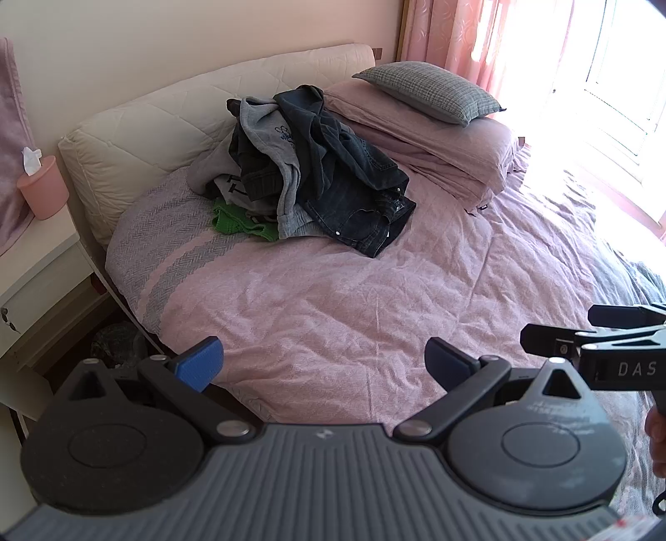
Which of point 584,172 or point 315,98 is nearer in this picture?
point 315,98

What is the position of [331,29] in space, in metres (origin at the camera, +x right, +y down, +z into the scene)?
(0.021, -1.185, 1.250)

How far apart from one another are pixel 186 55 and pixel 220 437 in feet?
3.68

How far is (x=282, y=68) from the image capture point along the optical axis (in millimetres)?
1015

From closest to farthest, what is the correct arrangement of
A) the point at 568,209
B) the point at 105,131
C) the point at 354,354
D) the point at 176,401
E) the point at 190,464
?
the point at 190,464
the point at 176,401
the point at 354,354
the point at 105,131
the point at 568,209

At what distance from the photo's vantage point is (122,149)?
66.4 centimetres

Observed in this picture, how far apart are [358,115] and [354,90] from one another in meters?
0.11

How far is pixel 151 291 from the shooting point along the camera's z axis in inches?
22.65

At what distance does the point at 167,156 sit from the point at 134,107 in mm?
188

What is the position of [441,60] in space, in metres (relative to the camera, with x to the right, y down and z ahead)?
(0.755, -1.324, 1.625)

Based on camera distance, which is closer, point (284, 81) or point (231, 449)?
point (231, 449)

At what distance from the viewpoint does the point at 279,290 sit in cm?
58.2

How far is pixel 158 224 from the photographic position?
68.0 centimetres

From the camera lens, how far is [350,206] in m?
0.70

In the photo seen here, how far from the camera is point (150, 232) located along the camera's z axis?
0.67 m

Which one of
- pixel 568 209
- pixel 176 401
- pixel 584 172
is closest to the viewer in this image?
pixel 176 401

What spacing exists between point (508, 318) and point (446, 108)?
1.993 feet

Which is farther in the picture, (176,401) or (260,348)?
(260,348)

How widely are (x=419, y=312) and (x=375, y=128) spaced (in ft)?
2.15

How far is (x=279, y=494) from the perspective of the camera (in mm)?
41

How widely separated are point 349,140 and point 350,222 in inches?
7.56

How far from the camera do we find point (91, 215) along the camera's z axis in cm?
74.6

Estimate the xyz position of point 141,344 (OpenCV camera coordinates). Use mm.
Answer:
(-661, 301, 915)
